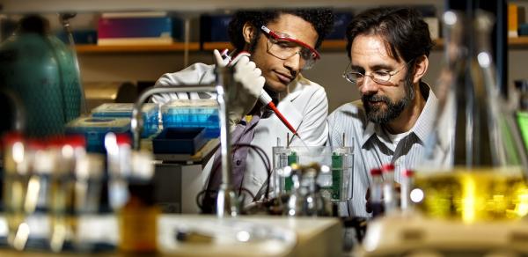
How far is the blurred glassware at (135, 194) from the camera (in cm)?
117.2
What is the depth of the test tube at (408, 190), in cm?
153.7
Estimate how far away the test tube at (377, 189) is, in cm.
157.8
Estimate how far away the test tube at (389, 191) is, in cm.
140.1
